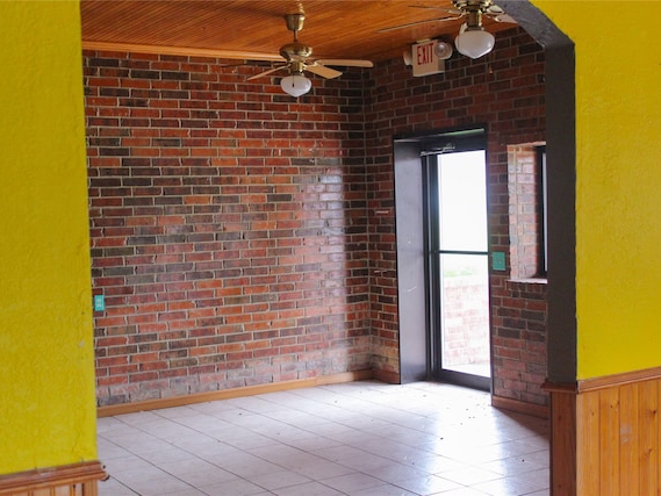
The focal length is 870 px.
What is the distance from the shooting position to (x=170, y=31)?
6201 mm

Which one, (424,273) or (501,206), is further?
(424,273)

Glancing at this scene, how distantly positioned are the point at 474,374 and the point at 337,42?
2950 millimetres

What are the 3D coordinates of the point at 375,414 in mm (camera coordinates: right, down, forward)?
(341, 1251, 6538)

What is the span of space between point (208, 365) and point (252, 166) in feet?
5.52

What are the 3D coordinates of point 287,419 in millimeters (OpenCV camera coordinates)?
(-319, 1274, 6431)

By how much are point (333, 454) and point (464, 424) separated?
3.73ft

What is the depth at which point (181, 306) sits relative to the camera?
6955 millimetres

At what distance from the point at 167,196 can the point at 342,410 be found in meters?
2.16

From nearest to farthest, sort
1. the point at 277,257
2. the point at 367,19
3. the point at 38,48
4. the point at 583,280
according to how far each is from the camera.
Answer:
the point at 38,48 < the point at 583,280 < the point at 367,19 < the point at 277,257

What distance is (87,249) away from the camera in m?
2.31

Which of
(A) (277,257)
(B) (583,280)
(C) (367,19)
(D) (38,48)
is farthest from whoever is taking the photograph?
(A) (277,257)

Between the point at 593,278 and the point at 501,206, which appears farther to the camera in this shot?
the point at 501,206

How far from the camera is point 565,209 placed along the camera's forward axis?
3426 mm

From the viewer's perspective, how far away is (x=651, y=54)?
357cm

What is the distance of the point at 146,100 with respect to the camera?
6.78m

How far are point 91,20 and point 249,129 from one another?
1.84 meters

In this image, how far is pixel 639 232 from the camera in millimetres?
3564

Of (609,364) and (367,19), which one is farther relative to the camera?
(367,19)

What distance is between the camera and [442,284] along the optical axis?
25.1 feet

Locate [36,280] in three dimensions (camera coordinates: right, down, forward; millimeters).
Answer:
(-772, 85, 2275)

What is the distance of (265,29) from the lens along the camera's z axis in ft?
20.1

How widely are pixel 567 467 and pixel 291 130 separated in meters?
4.62
